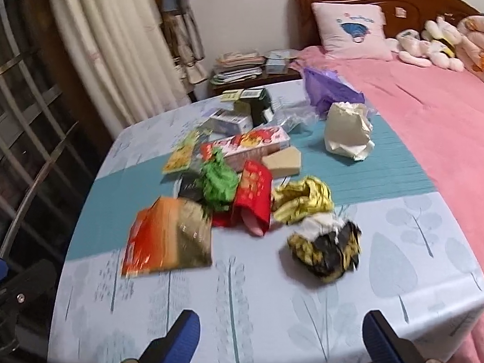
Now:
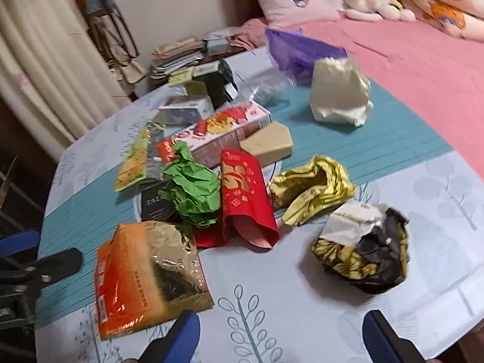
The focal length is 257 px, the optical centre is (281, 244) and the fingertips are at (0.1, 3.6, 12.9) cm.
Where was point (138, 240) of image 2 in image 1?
[172, 210]
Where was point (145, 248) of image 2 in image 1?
[175, 217]
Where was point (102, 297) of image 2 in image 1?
[133, 244]
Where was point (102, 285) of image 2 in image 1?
[135, 236]
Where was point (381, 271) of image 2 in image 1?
[326, 260]
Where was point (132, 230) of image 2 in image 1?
[169, 203]
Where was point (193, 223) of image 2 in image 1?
[213, 207]
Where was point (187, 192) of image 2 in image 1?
[213, 184]
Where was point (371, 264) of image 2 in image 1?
[318, 252]
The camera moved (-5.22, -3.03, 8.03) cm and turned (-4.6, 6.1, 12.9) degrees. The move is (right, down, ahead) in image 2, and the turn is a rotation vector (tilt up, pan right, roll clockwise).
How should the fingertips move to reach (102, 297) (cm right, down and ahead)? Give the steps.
Same point in image 1: (133, 244)
Lens distortion: too large to triangulate
Estimated depth ~ 22.7 cm
Right of the camera ~ -19.5 cm
Down from the camera ~ 5.8 cm
Offset = (right, down, depth) - fingertips = (-19.5, 5.8, 22.7) - (0.1, 3.6, 12.9) = (-19.6, 2.2, 9.8) cm
If I closed now, would that point be between the fingertips? no
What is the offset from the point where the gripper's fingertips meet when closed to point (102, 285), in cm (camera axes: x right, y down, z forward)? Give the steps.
Same point in image 1: (135, 236)
Lens distortion: too large to triangulate
Estimated depth ~ 23.1 cm
Right of the camera ~ -19.7 cm
Down from the camera ~ 4.5 cm
Offset = (right, down, depth) - fingertips = (-19.7, 4.5, 23.1) - (0.1, 3.6, 12.9) = (-19.8, 0.9, 10.2) cm
If I closed now, would that point be between the fingertips? no
